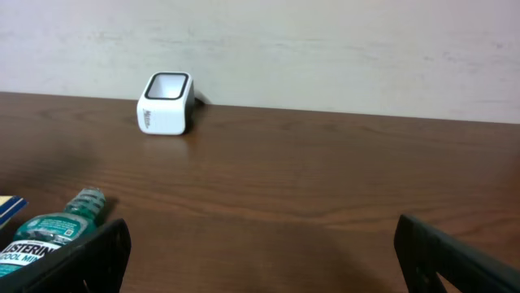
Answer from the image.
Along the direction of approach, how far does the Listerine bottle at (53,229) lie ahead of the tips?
approx. 12 cm

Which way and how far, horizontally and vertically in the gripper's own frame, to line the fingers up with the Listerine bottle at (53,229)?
19 cm to the left and 10 cm down

